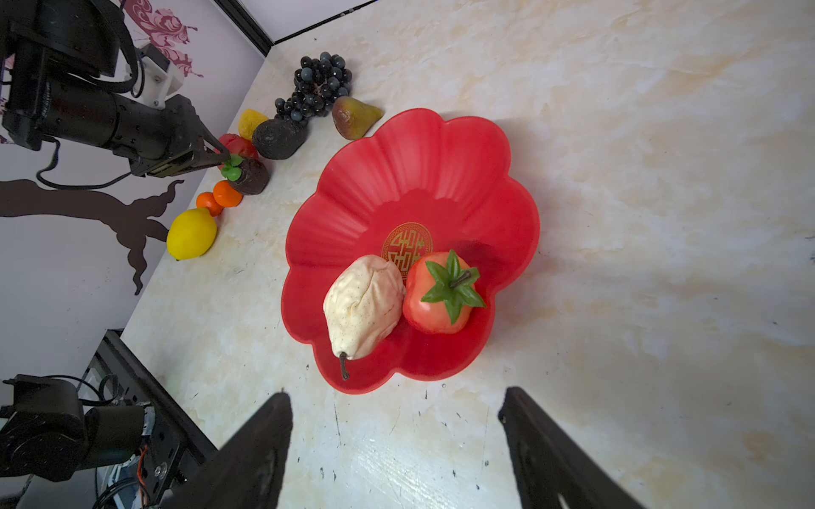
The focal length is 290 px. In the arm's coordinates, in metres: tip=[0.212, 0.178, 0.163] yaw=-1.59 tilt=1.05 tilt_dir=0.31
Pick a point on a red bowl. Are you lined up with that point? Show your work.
Red bowl: pixel (417, 189)
Going straight down, the gripper lands at: (498, 412)
Error right in the picture ≈ -0.055 m
Error up in the picture ≈ 0.206 m
Picture right, in the arm's axes = (cos(yaw), sin(yaw)) = (cos(-1.59), sin(-1.59)) = (-0.019, -1.000)
Picture up, in the arm's axes = (-sin(yaw), cos(yaw)) = (1.000, -0.019)
Move = error right * picture right + error up * picture up = -0.055 * (-0.019, -1.000) + 0.206 * (1.000, -0.019) = (0.207, 0.051) m
New position = tip + move = (0.212, 0.178) + (0.207, 0.051) = (0.419, 0.229) m
Distance to move = sqrt(0.207^2 + 0.051^2) = 0.213 m
Lined up (within 0.02 m)? 0.213 >= 0.02, so no
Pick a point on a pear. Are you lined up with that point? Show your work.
Pear: pixel (355, 115)
Going straight down, the gripper lands at: (498, 412)
Error right in the picture ≈ -0.123 m
Error up in the picture ≈ 0.319 m
Picture right, in the arm's axes = (cos(yaw), sin(yaw)) = (cos(-1.59), sin(-1.59)) = (-0.019, -1.000)
Picture up, in the arm's axes = (-sin(yaw), cos(yaw)) = (1.000, -0.019)
Move = error right * picture right + error up * picture up = -0.123 * (-0.019, -1.000) + 0.319 * (1.000, -0.019) = (0.321, 0.117) m
New position = tip + move = (0.212, 0.178) + (0.321, 0.117) = (0.533, 0.295) m
Distance to move = sqrt(0.321^2 + 0.117^2) = 0.342 m
Lined up (within 0.02 m)? 0.342 >= 0.02, so no
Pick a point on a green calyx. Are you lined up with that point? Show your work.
Green calyx: pixel (454, 290)
Going straight down, the gripper lands at: (498, 412)
Error right in the picture ≈ -0.006 m
Error up in the picture ≈ 0.071 m
Picture right, in the arm's axes = (cos(yaw), sin(yaw)) = (cos(-1.59), sin(-1.59)) = (-0.019, -1.000)
Picture up, in the arm's axes = (-sin(yaw), cos(yaw)) = (1.000, -0.019)
Move = error right * picture right + error up * picture up = -0.006 * (-0.019, -1.000) + 0.071 * (1.000, -0.019) = (0.071, 0.005) m
New position = tip + move = (0.212, 0.178) + (0.071, 0.005) = (0.283, 0.183) m
Distance to move = sqrt(0.071^2 + 0.005^2) = 0.071 m
Lined up (within 0.02 m)? 0.071 >= 0.02, so no
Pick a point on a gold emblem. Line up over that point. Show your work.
Gold emblem: pixel (408, 242)
Going straight down, the gripper lands at: (498, 412)
Error right in the picture ≈ -0.068 m
Error up in the picture ≈ 0.147 m
Picture right, in the arm's axes = (cos(yaw), sin(yaw)) = (cos(-1.59), sin(-1.59)) = (-0.019, -1.000)
Picture up, in the arm's axes = (-sin(yaw), cos(yaw)) = (1.000, -0.019)
Move = error right * picture right + error up * picture up = -0.068 * (-0.019, -1.000) + 0.147 * (1.000, -0.019) = (0.148, 0.065) m
New position = tip + move = (0.212, 0.178) + (0.148, 0.065) = (0.360, 0.243) m
Distance to move = sqrt(0.148^2 + 0.065^2) = 0.162 m
Already lined up (within 0.02 m)? 0.162 >= 0.02, so no
